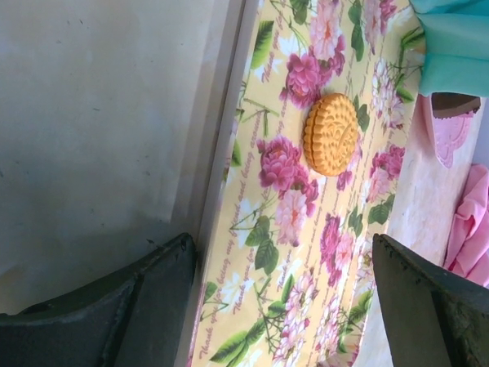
Which thirds line would the yellow-orange snack have to cross the centre of the frame to reach: right or left?
A) right
B) left
B
If you cut the photo in half but wanted to keep the yellow-orange snack, which half would you throw away, left or right?
A) right
B) left
B
